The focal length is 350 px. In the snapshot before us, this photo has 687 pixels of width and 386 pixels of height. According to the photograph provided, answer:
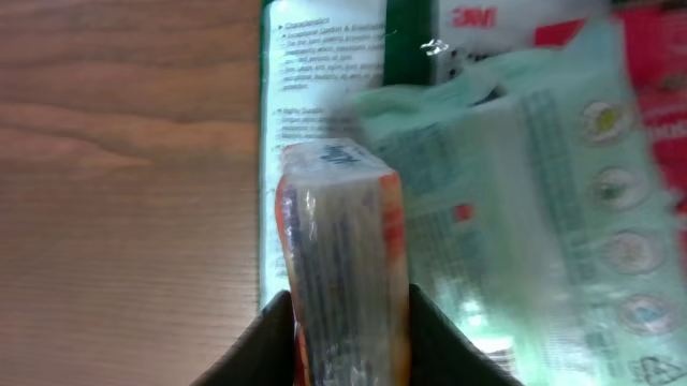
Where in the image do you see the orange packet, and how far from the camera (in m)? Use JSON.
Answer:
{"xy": [344, 247], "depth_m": 0.076}

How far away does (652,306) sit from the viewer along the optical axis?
98 millimetres

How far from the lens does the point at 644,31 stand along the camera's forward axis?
0.111 metres

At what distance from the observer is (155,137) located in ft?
0.554

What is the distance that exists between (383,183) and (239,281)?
0.387ft

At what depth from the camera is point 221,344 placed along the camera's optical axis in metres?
0.175

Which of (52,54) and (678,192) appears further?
(52,54)

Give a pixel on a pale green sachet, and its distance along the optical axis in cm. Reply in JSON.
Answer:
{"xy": [558, 193], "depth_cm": 10.1}

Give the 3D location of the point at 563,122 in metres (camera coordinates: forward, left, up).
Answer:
(0.098, -0.063, 0.019)

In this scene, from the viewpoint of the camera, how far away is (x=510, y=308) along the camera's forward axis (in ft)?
0.363

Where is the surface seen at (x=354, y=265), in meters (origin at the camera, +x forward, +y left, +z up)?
(0.077, -0.003, -0.016)

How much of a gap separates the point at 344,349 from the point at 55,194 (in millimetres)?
188

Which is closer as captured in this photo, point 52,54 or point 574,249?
point 574,249

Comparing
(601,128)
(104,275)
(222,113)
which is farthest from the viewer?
(104,275)

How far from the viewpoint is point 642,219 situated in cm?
9.6

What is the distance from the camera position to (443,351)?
2.42 inches

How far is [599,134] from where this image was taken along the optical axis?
0.095 meters

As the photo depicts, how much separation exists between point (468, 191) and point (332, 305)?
0.059 metres

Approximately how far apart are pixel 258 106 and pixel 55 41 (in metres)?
0.113
